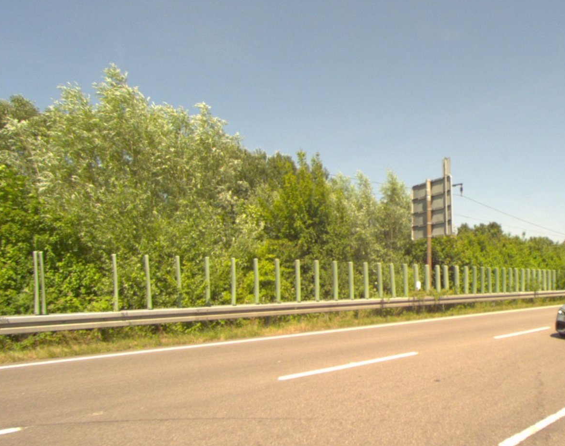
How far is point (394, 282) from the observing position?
60.6 feet

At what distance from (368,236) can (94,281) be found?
10040 mm

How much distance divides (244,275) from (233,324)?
6.89ft

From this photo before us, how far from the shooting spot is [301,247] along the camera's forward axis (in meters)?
15.3

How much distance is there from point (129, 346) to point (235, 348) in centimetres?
224

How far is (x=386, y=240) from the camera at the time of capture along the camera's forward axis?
21.0 meters

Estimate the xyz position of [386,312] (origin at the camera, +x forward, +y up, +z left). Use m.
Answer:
(14.30, -2.99, -3.56)

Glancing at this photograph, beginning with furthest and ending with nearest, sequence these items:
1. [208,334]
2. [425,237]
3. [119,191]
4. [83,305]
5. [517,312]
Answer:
[425,237] → [517,312] → [119,191] → [83,305] → [208,334]

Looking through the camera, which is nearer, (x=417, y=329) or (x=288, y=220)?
(x=417, y=329)

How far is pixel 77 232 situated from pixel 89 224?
1.13 feet

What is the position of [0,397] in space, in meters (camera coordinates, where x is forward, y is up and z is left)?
(6.64, -2.36, 3.59)

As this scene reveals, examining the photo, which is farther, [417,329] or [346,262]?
[346,262]

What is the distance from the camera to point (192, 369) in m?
7.97

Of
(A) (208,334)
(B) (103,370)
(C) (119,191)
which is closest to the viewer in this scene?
(B) (103,370)

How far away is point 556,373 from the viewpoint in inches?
247

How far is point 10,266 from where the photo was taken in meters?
11.4

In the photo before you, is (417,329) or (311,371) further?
(417,329)

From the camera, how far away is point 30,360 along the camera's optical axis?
9014 mm

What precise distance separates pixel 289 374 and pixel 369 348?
278cm

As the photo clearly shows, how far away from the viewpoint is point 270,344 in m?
10.4

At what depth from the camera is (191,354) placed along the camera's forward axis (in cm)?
942

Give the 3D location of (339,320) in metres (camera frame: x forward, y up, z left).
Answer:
(13.64, -3.07, -1.87)

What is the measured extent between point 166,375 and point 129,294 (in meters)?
5.15
